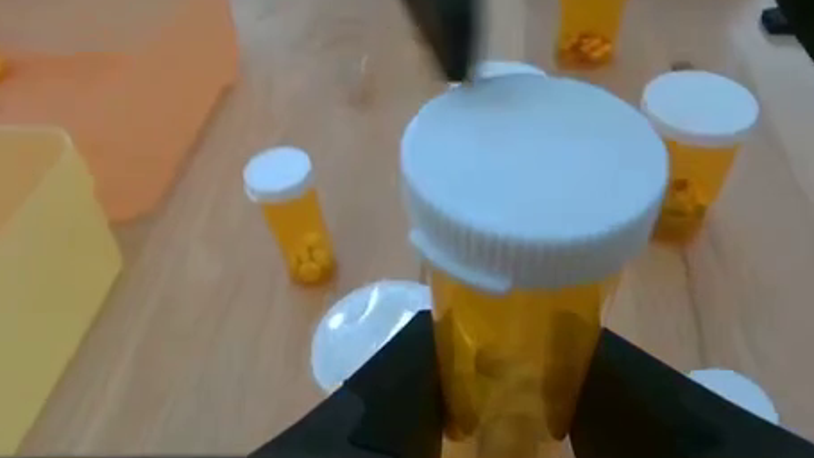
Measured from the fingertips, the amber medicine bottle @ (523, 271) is 5.6 cm away.
